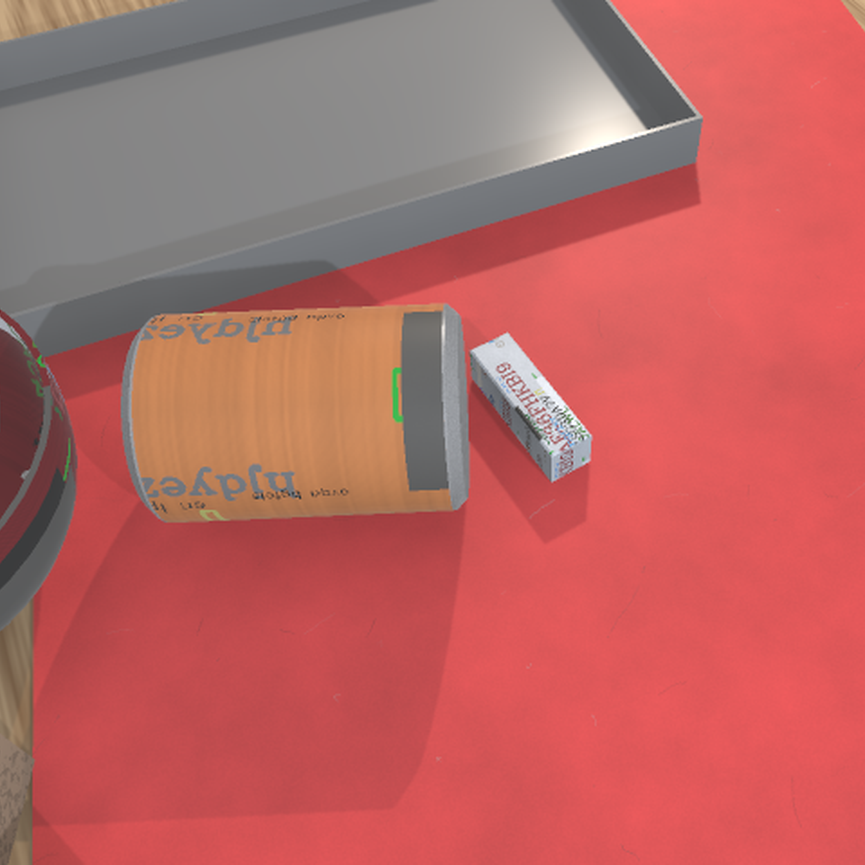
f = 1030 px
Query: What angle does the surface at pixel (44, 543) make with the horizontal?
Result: 78 deg
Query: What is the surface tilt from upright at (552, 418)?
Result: 90 deg
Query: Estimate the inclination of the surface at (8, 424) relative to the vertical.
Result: 34 deg
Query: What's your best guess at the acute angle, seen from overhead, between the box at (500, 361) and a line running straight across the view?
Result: 61 deg
